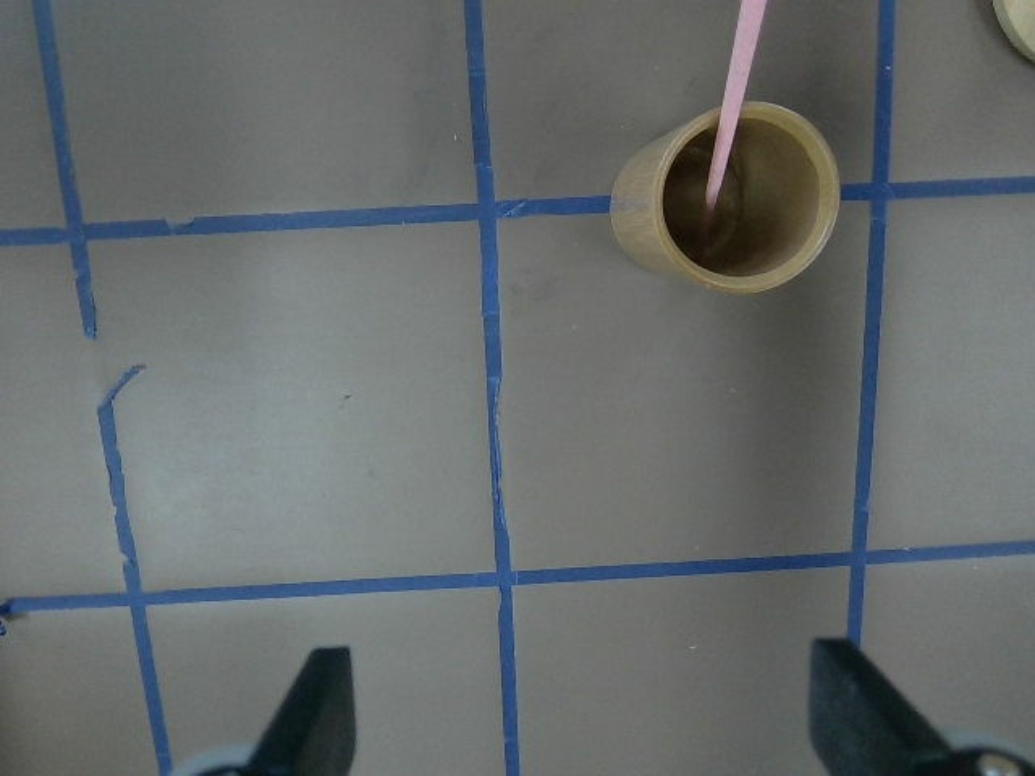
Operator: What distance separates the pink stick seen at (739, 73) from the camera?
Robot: 291 mm
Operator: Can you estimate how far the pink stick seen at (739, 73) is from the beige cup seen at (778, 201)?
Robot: 106 mm
